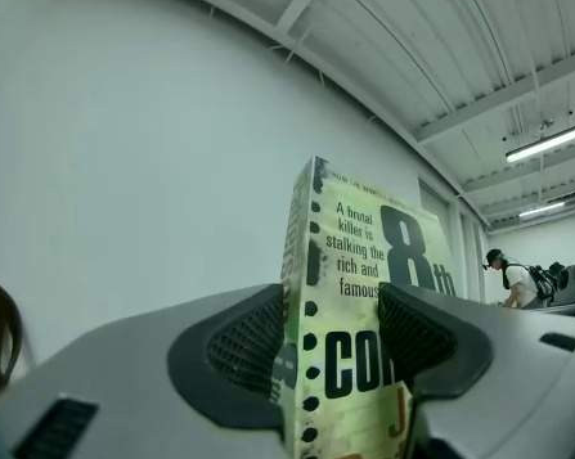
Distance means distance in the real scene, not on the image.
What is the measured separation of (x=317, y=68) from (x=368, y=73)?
511 millimetres

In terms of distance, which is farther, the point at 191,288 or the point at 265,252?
the point at 265,252

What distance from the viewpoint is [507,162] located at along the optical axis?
1.805 meters

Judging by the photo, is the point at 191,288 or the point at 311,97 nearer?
the point at 191,288

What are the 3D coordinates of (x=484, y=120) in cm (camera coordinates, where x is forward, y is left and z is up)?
(133.8, -230.4, 123.3)

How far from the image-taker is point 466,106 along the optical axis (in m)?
1.275

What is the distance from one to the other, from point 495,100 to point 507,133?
864 mm

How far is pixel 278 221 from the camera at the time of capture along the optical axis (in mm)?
1118

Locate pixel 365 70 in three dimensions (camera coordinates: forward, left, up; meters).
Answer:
(1.350, -0.679, 1.494)

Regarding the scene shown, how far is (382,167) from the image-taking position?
1697 millimetres

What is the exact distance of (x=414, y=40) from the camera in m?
0.915

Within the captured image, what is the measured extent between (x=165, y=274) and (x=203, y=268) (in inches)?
6.69

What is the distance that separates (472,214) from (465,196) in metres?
1.115

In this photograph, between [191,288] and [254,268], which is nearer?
[191,288]

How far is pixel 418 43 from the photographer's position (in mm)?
921

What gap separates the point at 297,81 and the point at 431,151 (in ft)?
6.668

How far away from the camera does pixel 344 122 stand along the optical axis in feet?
5.005

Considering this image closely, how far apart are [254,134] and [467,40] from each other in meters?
1.944

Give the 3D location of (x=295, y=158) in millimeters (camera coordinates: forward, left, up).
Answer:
(1226, -39, 459)

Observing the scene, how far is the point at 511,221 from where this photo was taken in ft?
10.722

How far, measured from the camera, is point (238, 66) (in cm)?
109.6
